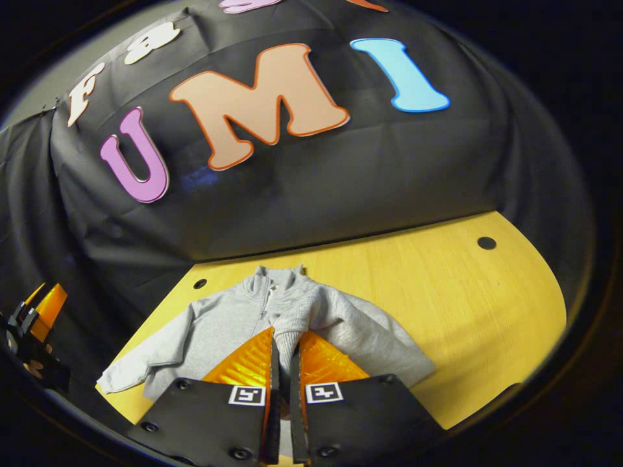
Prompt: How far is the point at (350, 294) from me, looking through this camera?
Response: 41.7 cm

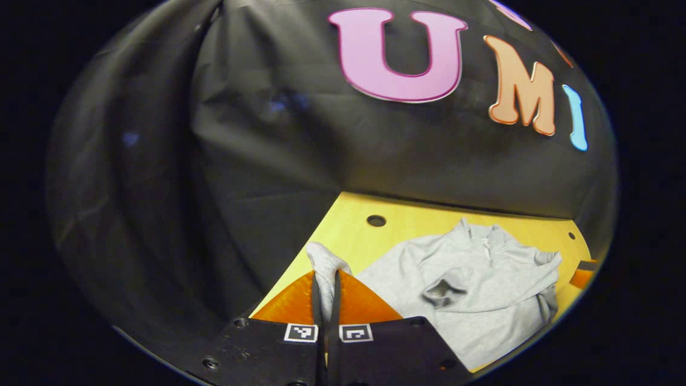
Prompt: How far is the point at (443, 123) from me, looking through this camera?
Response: 40.1 cm

